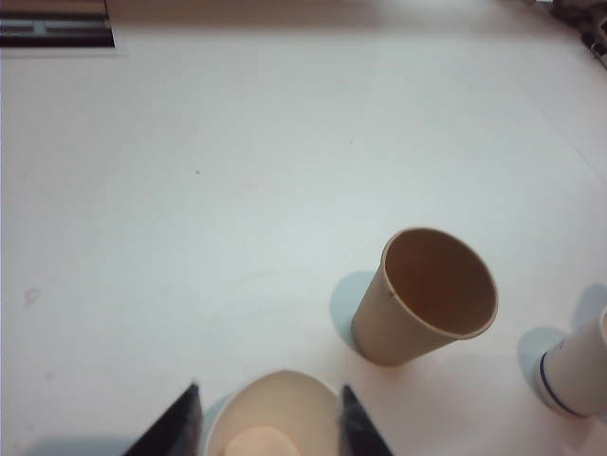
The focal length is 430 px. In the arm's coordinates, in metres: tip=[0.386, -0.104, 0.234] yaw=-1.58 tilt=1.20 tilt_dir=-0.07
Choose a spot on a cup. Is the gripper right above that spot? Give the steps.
Cup: at (431, 296)
Where the gripper would land: below the image
Offset right in the image: about 0.126 m
Offset up in the image: about 0.134 m
Image right, in the arm's axes = (cos(yaw), sin(yaw)) = (cos(-1.58), sin(-1.58)) = (-0.009, -1.000)
Image up, in the arm's axes = (-sin(yaw), cos(yaw)) = (1.000, -0.009)
Move = offset right * image right + offset up * image up = 0.126 * (-0.009, -1.000) + 0.134 * (1.000, -0.009) = (0.133, -0.127) m
Goal = tip + move = (0.386, -0.104) + (0.133, -0.127) = (0.519, -0.231) m
Length of the move = sqrt(0.133^2 + (-0.127)^2) = 0.184 m
Lined up (within 0.02 m)? 0.184 >= 0.02, so no
